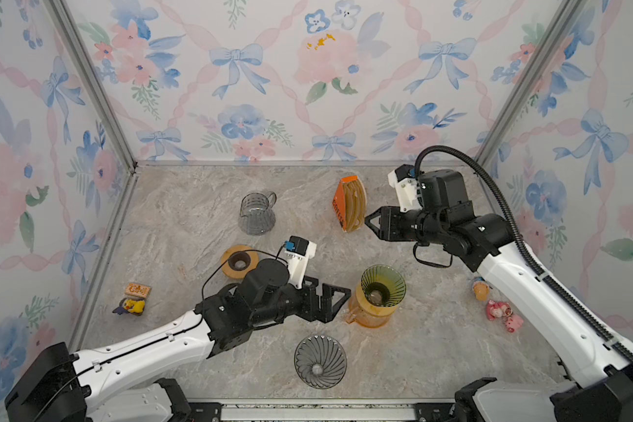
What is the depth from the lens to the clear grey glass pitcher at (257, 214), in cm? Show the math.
Edges: (255, 236), (259, 192)
Real size ~ 12.6 cm
Apparent size = sqrt((259 - 255)**2 + (236 - 192)**2) = 44 px
Focal length ~ 360 px
Depth = focal length * real size / apparent size = 360 * 12.6 / 44 = 103.1 cm
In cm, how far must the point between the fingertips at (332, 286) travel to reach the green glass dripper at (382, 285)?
17.0
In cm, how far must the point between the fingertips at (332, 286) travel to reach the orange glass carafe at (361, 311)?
14.8
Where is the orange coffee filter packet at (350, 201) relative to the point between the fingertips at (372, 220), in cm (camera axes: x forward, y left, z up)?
26.1, 0.1, 4.0
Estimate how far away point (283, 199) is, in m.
1.158
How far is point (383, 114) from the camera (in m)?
1.144
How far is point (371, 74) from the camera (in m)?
1.043
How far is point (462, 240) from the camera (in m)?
0.537
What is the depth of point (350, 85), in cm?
106.9
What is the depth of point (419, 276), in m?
0.984
